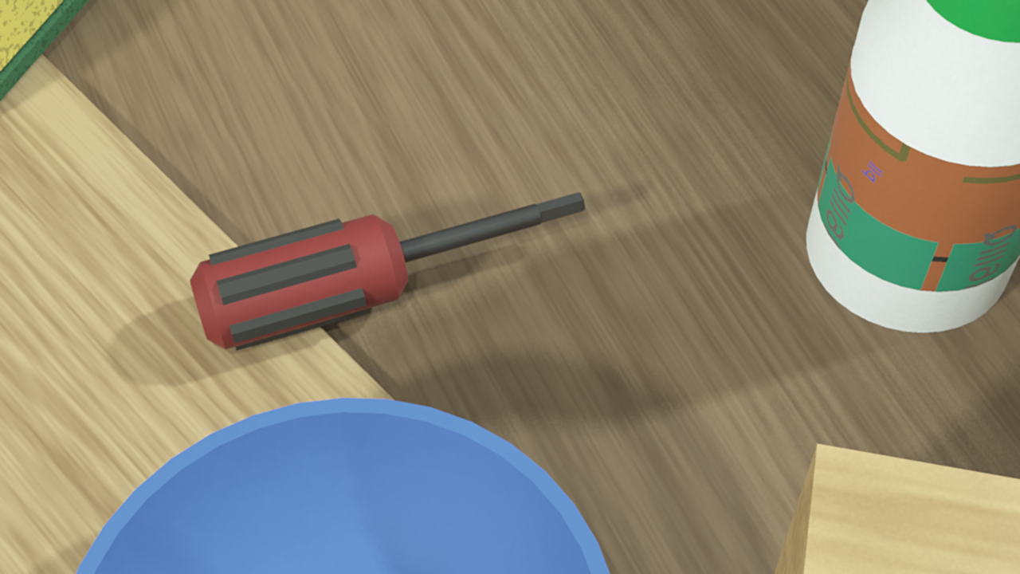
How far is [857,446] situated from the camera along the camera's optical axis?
298 millimetres

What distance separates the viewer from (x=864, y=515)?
0.233 metres

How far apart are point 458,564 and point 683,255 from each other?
9.0 centimetres

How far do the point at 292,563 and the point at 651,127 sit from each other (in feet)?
0.437

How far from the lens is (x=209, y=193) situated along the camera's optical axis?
0.336 metres

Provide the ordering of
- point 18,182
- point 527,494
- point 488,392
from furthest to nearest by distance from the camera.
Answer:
point 18,182, point 488,392, point 527,494

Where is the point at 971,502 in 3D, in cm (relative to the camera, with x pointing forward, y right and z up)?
(23.4, 7.2, -3.4)

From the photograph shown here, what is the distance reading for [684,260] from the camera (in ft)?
1.064

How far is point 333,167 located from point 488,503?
10.2 cm

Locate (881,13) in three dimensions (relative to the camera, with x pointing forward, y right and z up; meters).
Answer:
(0.270, 0.067, 0.049)

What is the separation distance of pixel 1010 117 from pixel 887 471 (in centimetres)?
6.8

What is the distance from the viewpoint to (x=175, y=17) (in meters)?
0.367

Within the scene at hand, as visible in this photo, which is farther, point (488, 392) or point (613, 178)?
point (613, 178)

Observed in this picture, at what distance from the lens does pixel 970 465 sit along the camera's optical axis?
0.296 meters

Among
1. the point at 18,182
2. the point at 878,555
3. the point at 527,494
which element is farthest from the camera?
the point at 18,182

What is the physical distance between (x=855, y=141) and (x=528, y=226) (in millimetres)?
70

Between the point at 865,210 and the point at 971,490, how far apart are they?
0.241ft

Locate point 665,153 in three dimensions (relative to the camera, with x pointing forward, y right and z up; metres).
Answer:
(0.341, 0.035, 0.030)

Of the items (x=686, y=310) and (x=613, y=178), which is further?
(x=613, y=178)

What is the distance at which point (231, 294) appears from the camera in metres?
0.294

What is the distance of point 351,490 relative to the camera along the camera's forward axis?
27.7cm

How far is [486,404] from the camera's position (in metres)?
0.304

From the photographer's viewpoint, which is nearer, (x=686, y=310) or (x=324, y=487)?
(x=324, y=487)
